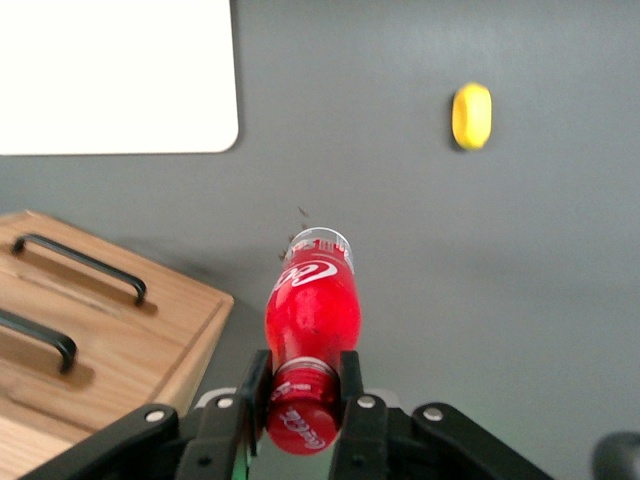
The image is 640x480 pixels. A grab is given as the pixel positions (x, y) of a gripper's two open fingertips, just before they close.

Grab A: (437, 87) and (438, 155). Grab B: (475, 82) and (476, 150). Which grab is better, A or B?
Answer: B

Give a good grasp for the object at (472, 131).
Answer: [[466, 83], [476, 149]]

